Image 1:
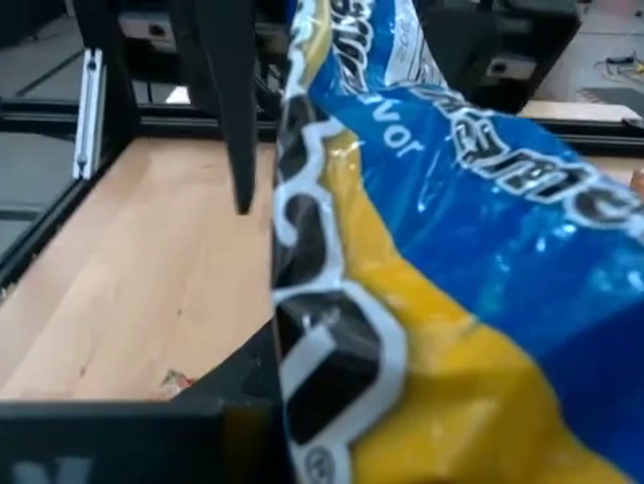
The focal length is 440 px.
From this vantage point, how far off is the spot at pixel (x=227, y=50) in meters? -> 0.148
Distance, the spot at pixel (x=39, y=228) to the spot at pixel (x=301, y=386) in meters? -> 0.443
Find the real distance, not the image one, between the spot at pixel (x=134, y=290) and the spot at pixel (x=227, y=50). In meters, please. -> 0.259
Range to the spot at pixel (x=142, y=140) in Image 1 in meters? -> 0.559
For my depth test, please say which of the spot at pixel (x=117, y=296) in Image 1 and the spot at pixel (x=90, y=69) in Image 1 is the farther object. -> spot at pixel (x=90, y=69) in Image 1
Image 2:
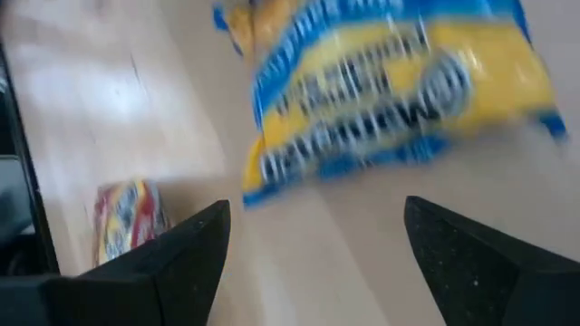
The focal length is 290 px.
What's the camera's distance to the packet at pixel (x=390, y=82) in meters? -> 0.109
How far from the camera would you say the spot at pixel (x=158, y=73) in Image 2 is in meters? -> 0.236
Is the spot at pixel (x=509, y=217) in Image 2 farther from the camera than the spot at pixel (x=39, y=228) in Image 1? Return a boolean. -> false
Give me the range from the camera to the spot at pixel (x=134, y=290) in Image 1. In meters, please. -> 0.353
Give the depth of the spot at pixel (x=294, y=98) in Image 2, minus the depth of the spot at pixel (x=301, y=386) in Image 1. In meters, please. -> 0.067
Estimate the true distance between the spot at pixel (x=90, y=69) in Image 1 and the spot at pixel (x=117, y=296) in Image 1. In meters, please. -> 0.309
